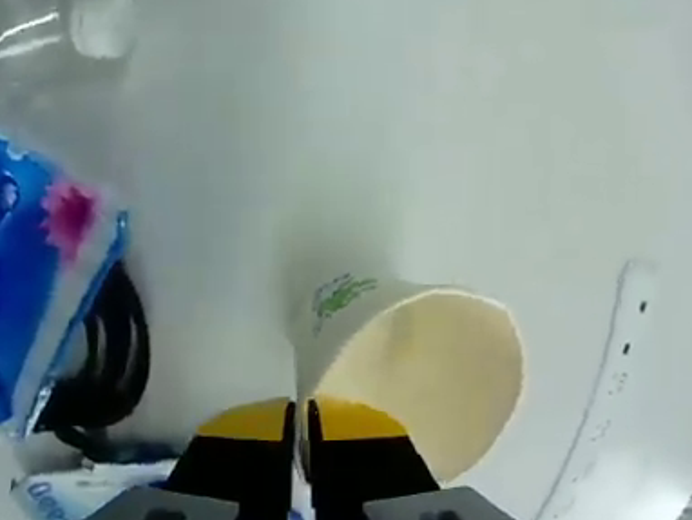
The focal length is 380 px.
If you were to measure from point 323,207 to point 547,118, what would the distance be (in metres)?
0.144

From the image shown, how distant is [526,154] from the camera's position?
189 mm

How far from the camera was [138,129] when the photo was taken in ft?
0.471

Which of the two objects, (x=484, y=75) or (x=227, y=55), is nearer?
(x=227, y=55)

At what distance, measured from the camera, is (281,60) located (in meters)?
0.154

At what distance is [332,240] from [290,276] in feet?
0.080

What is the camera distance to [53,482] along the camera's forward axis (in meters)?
0.141

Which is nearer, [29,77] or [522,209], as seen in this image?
[29,77]

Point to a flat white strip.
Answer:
(618, 363)

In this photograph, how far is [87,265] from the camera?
120 mm

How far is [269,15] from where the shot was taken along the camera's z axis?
0.489 feet

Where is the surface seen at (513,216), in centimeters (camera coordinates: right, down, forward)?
(9.1, -2.1, 19.2)

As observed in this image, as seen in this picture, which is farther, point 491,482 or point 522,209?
point 491,482

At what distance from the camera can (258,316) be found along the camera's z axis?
0.168m

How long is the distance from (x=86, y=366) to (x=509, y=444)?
25.1 centimetres

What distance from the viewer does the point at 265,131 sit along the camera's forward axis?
15.7 centimetres

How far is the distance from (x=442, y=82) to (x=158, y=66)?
0.137m

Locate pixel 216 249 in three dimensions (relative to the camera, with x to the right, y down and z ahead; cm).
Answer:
(-5.6, -0.4, 15.9)
